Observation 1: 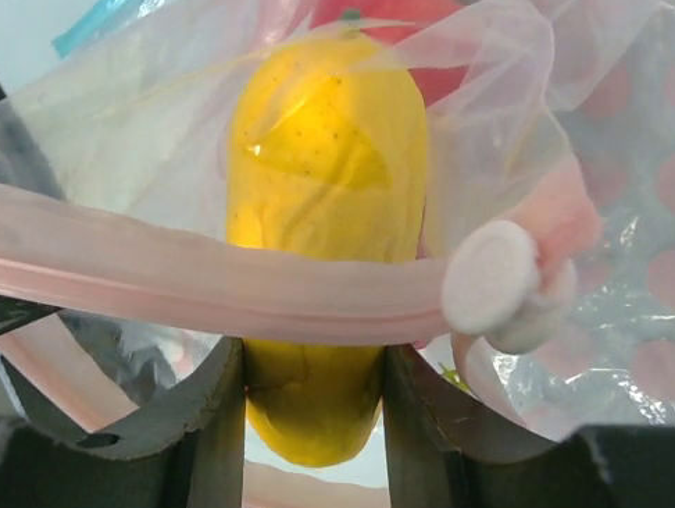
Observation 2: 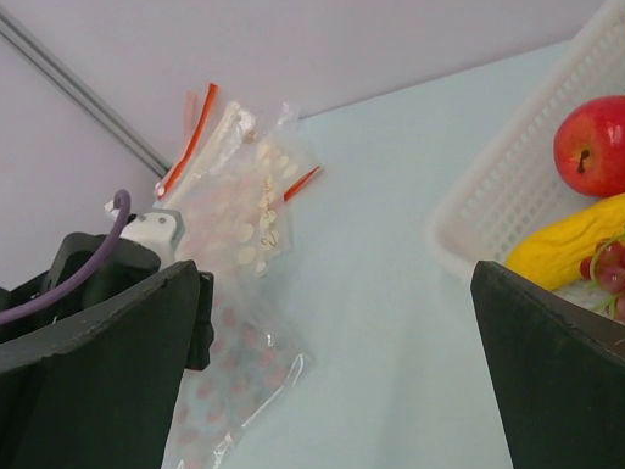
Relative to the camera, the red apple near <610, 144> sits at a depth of 12.4 inches.
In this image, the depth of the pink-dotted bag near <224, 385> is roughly 21.2 inches.
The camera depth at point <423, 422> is 14.9 inches.
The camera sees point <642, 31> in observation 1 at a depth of 10.0 inches.
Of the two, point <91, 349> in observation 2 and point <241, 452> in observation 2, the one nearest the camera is point <91, 349> in observation 2.
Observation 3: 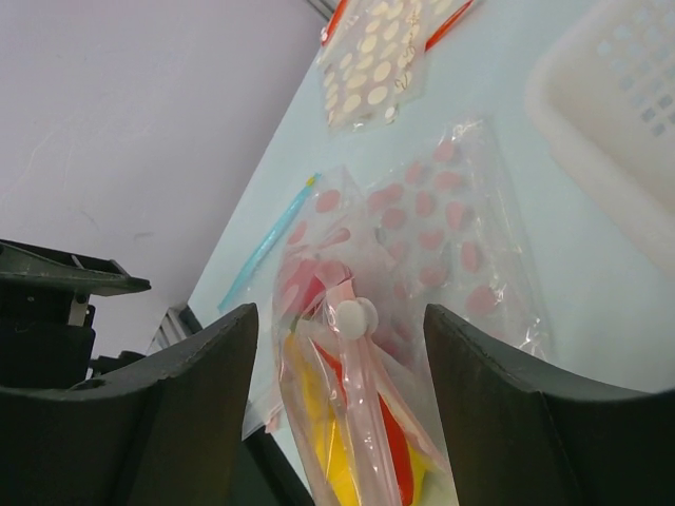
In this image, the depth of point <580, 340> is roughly 10.7 inches.
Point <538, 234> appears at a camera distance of 12.6 inches.
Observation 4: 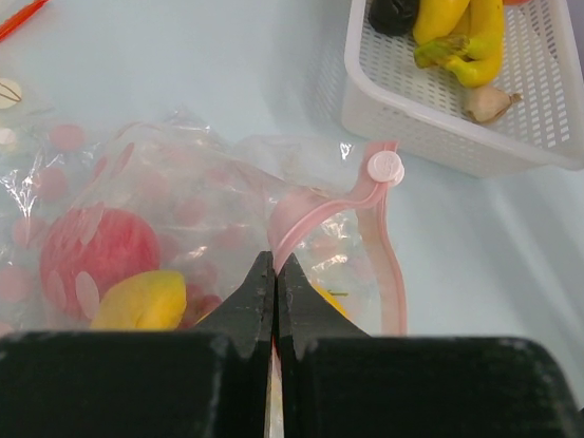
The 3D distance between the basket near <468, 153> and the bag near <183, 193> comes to 10.6 inches.
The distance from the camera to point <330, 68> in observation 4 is 18.1 inches.
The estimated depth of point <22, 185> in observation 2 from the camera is 30.8 inches.
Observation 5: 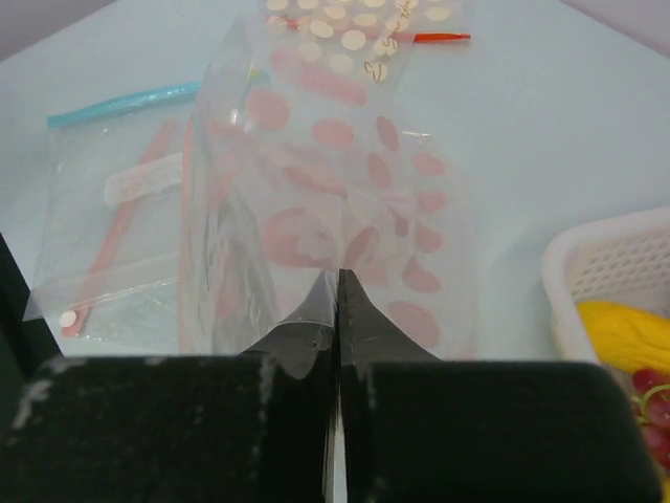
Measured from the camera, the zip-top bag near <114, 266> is 16.0 inches away.
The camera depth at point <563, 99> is 18.8 inches.
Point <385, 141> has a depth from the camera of 18.3 inches.
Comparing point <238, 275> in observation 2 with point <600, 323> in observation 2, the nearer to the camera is point <600, 323> in observation 2.
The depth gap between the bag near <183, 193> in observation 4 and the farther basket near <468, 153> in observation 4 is 2.4 inches.
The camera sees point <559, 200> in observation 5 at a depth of 16.2 inches.
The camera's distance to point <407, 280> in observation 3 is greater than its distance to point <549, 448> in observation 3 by 12.7 inches.
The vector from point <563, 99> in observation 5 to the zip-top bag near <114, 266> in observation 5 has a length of 21.8 inches.
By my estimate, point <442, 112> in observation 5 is 19.0 inches from the camera.
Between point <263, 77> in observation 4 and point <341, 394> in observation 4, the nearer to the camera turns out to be point <341, 394> in observation 4.
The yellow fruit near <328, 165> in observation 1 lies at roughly 4.6 inches from the camera.
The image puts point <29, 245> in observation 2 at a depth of 30.7 inches.
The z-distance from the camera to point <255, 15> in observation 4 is 17.9 inches.
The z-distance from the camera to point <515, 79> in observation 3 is 15.5 inches.
